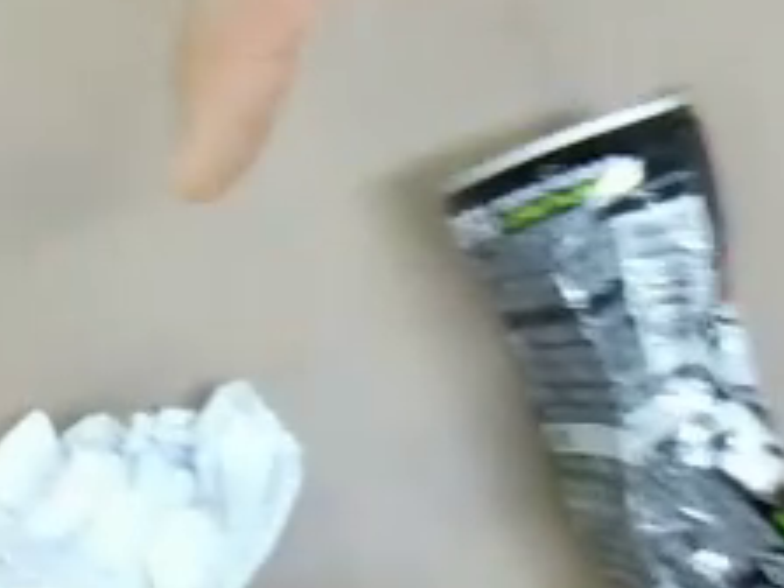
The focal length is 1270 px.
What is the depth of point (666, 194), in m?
0.207
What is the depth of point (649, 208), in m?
0.207
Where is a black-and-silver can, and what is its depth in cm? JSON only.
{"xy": [659, 404], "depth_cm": 21.7}
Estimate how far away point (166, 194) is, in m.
0.240
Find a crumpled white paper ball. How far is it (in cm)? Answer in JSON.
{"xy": [127, 530], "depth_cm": 22.3}
